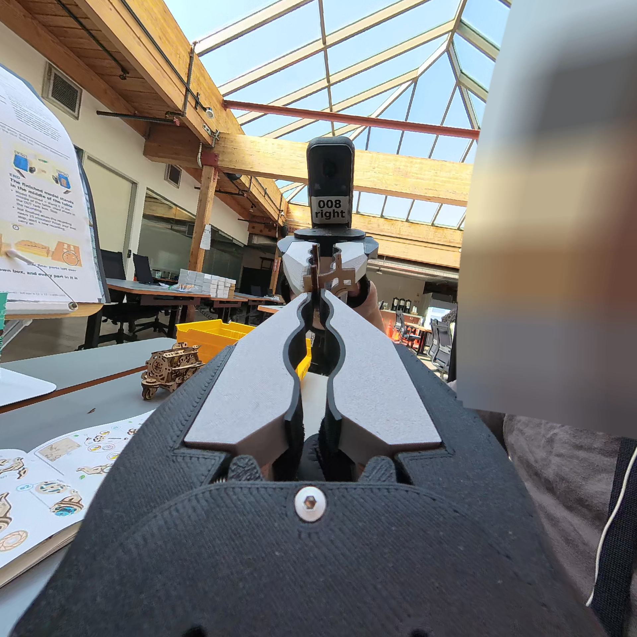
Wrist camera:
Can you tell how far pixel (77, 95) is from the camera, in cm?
Approx. 359.2cm.
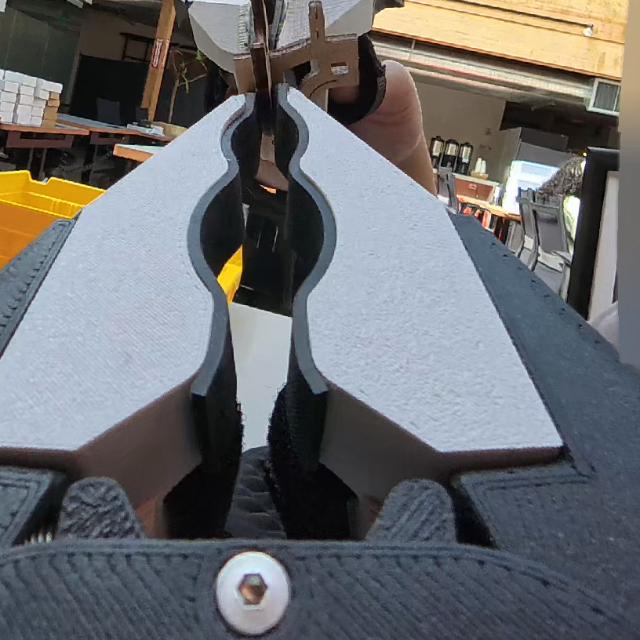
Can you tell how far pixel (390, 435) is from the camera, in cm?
Approx. 7.2cm.
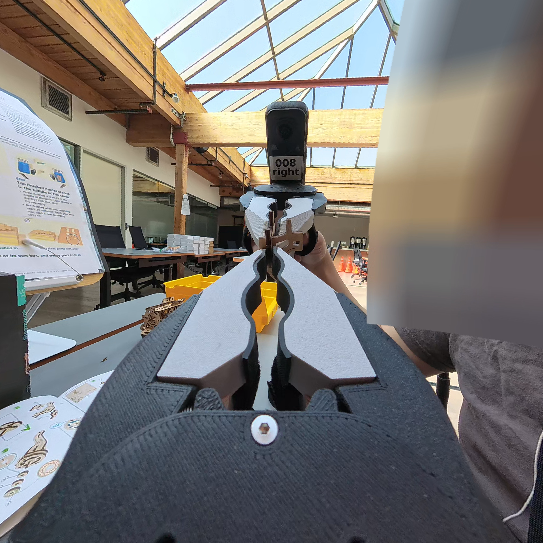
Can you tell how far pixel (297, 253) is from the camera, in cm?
Approx. 26.1cm.
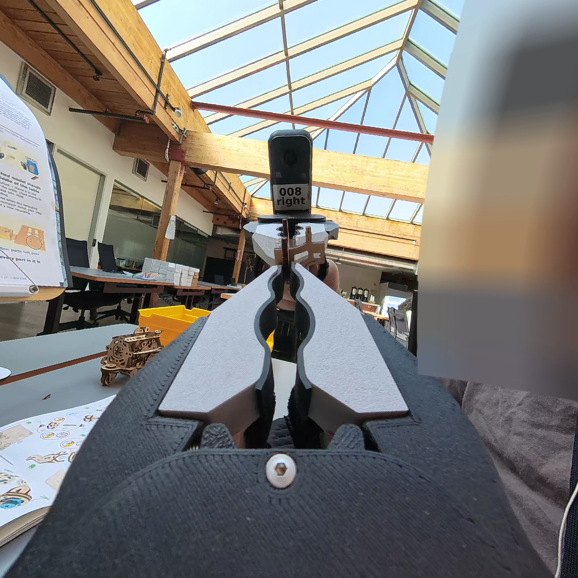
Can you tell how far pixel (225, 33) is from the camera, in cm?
Approx. 401.7cm.
